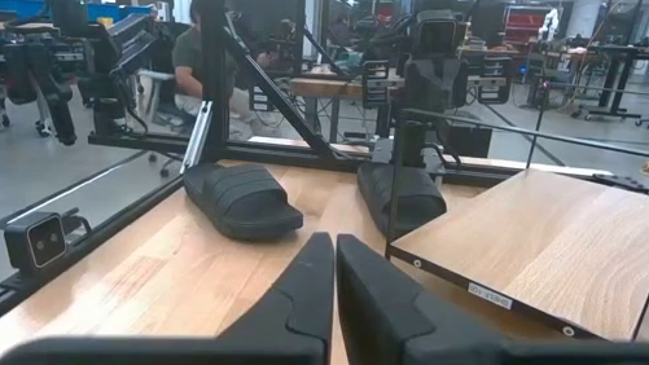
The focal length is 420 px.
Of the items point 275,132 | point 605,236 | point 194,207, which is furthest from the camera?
point 275,132

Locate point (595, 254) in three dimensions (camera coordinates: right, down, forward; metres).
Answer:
(0.263, 0.070, 0.426)

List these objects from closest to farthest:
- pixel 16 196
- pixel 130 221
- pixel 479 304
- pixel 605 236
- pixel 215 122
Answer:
1. pixel 479 304
2. pixel 605 236
3. pixel 130 221
4. pixel 215 122
5. pixel 16 196

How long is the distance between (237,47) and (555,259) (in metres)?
0.581

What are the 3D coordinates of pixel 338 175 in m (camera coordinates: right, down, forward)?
(0.024, -0.012, 0.754)

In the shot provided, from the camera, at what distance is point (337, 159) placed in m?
0.775

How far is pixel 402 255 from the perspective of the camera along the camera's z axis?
415mm

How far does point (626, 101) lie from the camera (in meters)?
4.406

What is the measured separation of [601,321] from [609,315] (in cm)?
1.4

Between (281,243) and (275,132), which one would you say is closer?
(281,243)

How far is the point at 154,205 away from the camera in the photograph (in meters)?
0.588

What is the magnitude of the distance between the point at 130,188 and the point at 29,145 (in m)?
1.719

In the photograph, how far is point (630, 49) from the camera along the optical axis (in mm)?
4181

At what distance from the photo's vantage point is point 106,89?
2.587 feet

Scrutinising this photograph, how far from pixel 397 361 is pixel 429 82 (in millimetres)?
490

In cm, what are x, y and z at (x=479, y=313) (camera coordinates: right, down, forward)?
(14.0, 11.9, 38.7)

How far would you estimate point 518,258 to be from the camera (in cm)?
41.0

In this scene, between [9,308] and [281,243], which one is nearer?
[9,308]

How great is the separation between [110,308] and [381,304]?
0.372m

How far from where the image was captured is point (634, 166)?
336.3 cm

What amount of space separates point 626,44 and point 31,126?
20.293 ft

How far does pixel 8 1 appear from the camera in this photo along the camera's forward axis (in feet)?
11.307

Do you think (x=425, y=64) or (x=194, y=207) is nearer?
(x=425, y=64)
